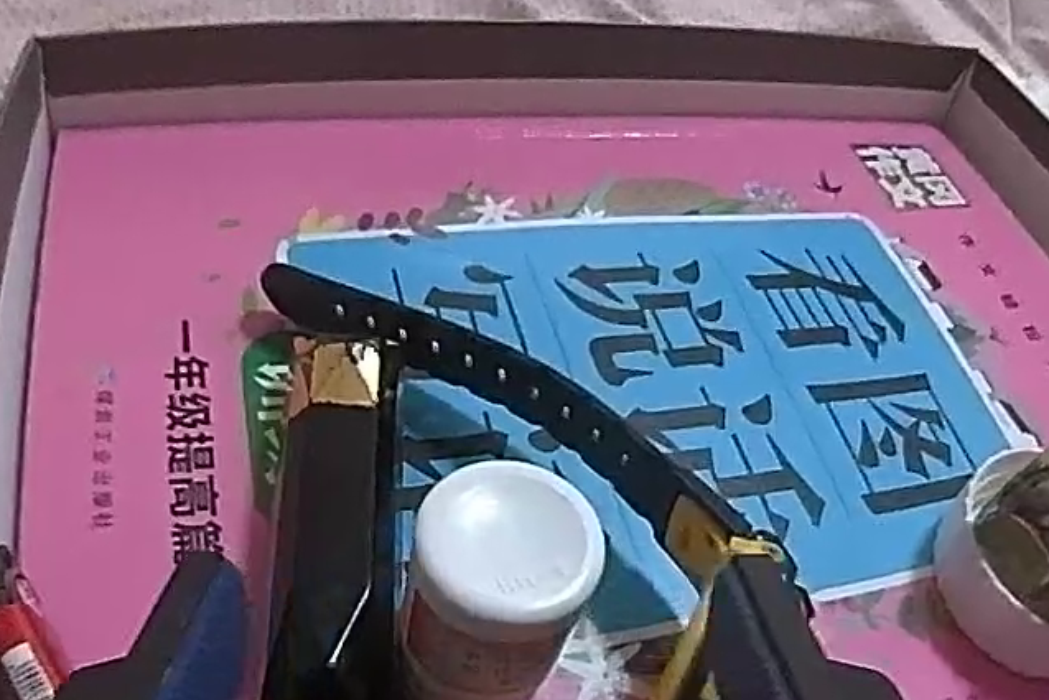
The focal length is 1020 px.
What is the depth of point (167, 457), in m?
0.193
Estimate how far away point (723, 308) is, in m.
0.247
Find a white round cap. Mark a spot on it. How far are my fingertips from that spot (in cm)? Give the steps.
Where the fingertips would meet: at (485, 576), depth ≈ 13.1 cm
White round cap: at (508, 546), depth ≈ 13.8 cm
Forward = object depth - fingertip depth = 13.8 - 13.1 = 0.7 cm
Right of the fingertips ≈ 0.3 cm
Down from the fingertips ≈ -0.2 cm
Distance = √(forward² + right² + down²) = √(0.7² + 0.3² + (-0.2)²) = 0.8 cm
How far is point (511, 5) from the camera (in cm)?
34.2
